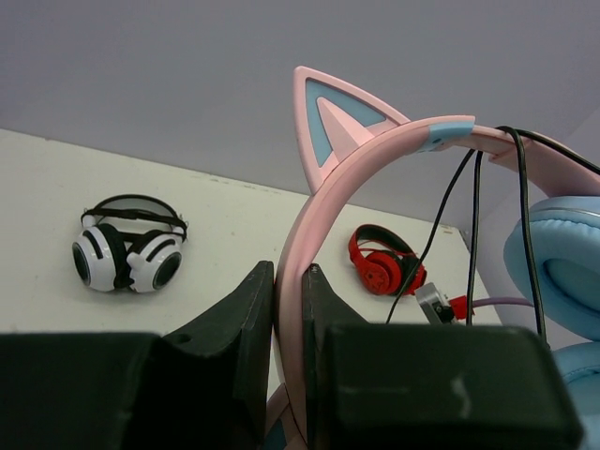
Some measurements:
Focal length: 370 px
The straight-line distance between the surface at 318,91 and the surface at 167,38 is 0.567 metres.
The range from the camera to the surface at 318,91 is 0.145 metres.
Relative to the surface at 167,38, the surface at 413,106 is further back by 0.133 metres.
